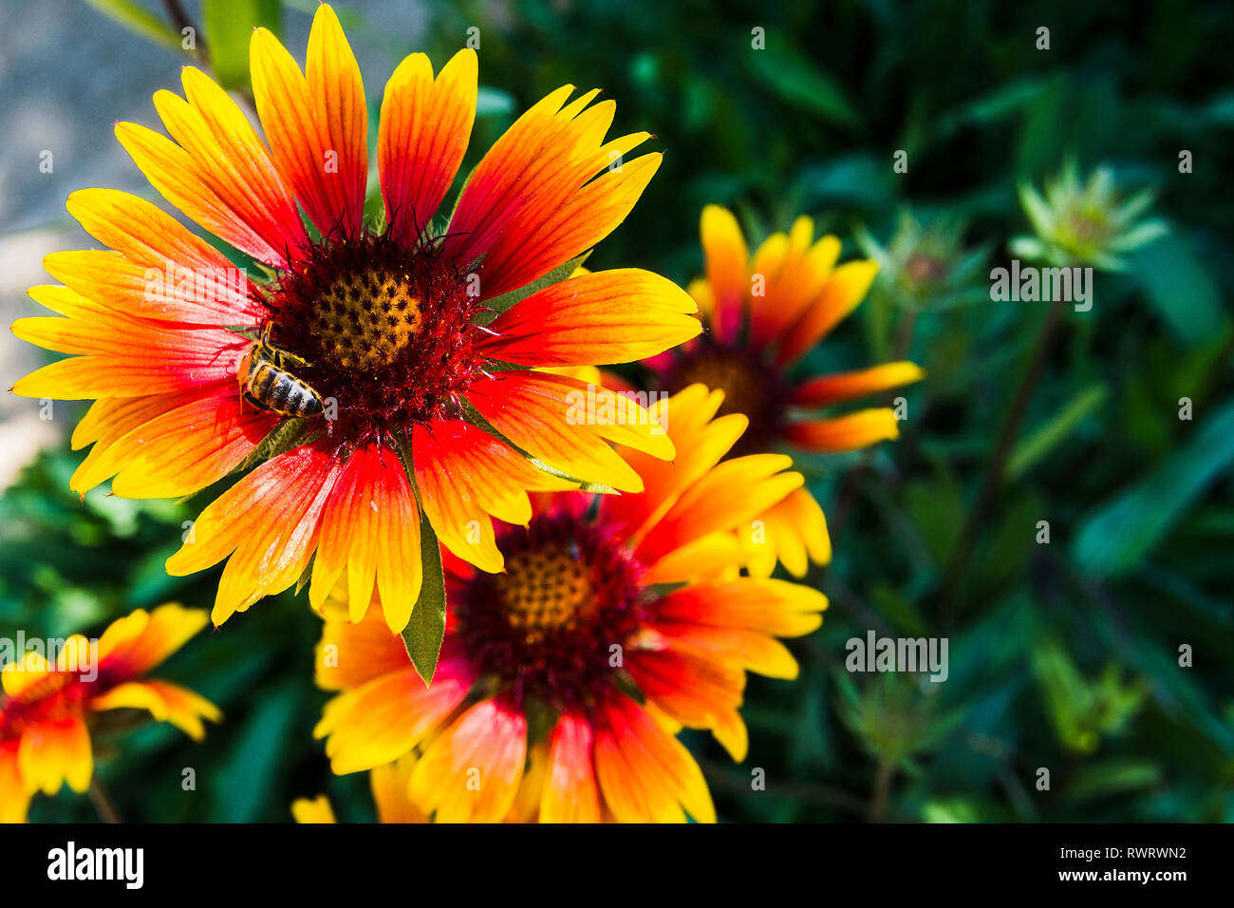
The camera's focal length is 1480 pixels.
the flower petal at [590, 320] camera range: 160 millimetres
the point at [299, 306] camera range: 175 millimetres
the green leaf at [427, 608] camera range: 157 millimetres
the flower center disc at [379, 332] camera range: 172 millimetres
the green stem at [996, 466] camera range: 266 millimetres
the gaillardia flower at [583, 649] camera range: 188 millimetres
